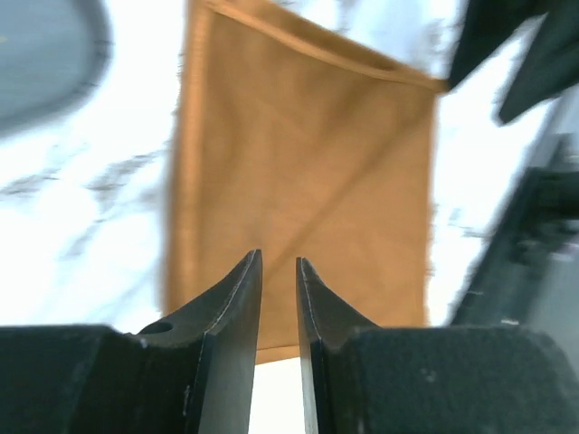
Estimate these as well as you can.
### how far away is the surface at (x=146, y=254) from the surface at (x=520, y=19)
I'd say 29.0 centimetres.

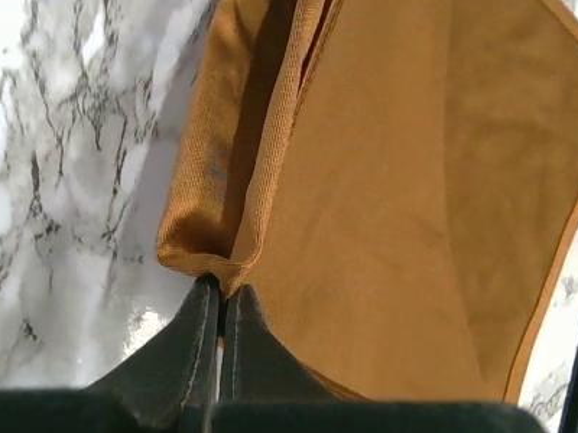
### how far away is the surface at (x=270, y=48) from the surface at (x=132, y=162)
I'd say 6.7 centimetres.

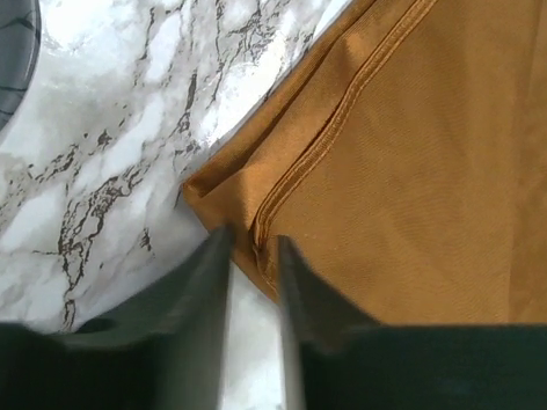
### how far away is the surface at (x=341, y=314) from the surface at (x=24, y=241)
I'd say 10.1 centimetres.

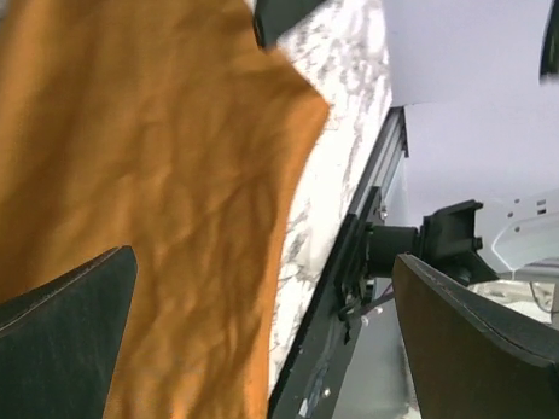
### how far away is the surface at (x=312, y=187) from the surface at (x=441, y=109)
I'd say 41.4 centimetres.

